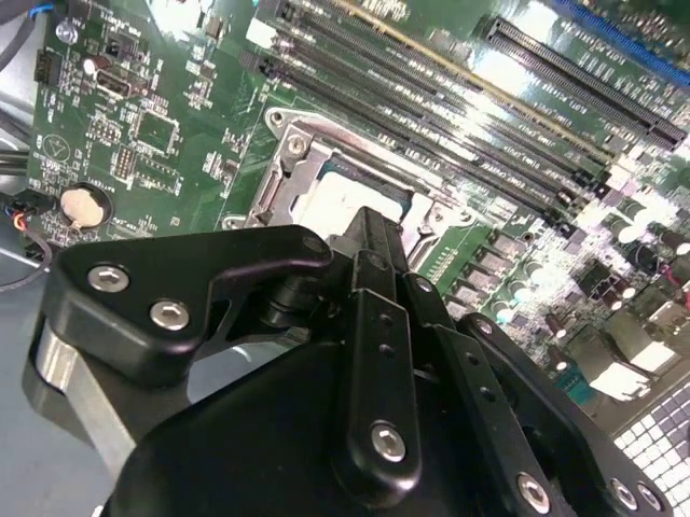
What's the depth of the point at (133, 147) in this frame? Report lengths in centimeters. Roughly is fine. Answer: 19 cm from the camera.
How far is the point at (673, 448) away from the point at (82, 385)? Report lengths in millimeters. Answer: 256 mm
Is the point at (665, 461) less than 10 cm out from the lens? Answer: No
